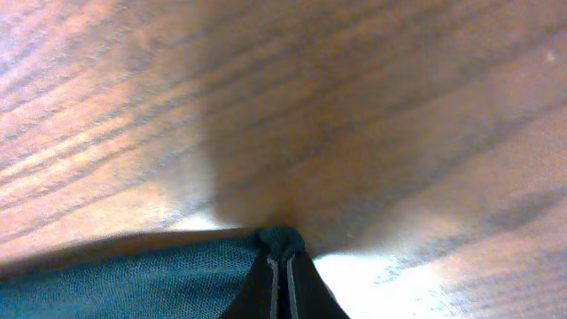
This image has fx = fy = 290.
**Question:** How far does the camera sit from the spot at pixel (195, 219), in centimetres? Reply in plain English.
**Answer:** It's about 9.8 cm away.

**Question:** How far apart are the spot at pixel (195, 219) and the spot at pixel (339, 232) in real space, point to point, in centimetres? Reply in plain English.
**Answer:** Looks like 4.9 cm.

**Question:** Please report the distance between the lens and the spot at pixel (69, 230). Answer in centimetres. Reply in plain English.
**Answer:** Depth: 10.6 cm.

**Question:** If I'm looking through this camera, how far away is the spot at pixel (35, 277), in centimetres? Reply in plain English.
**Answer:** The spot at pixel (35, 277) sits about 11.5 cm away.

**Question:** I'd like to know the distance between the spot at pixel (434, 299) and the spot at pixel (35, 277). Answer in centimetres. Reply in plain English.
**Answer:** That's roughly 15.2 cm.

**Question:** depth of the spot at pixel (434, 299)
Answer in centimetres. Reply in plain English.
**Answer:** Looks like 9.6 cm.

